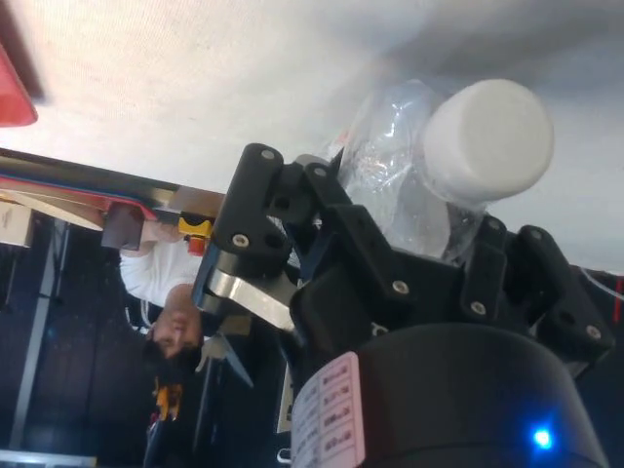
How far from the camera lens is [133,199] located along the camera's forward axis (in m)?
1.22

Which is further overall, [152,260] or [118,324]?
[118,324]

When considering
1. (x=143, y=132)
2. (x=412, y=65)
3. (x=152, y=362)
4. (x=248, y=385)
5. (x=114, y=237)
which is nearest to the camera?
(x=412, y=65)

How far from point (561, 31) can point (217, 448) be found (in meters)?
4.66

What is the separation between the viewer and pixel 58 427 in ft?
14.13

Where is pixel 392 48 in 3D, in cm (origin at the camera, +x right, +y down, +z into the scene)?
(3.2, -8.0, 24.4)

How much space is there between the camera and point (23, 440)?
4235 millimetres

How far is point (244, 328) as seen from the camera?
368.8cm

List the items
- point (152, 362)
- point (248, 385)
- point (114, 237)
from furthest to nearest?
1. point (248, 385)
2. point (152, 362)
3. point (114, 237)

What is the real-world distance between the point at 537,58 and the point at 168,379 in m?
2.01

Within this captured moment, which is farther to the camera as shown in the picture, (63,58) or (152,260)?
(152,260)

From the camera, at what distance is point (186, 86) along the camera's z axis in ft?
1.09

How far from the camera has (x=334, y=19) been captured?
0.745ft

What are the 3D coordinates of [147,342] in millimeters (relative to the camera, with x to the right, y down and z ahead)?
(-584, 346, 2099)

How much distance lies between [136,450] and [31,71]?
181.45 inches

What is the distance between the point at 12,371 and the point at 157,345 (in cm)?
268.1

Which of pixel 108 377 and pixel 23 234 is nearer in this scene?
pixel 23 234

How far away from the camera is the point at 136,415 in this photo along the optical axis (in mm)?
4499

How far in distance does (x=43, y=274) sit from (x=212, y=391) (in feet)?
5.03

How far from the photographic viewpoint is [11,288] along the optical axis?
4.13 meters

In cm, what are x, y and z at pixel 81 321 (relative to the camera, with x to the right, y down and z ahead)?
(-169.7, 56.0, 436.9)

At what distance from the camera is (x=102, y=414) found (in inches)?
173.83

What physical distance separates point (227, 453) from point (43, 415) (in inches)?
52.79
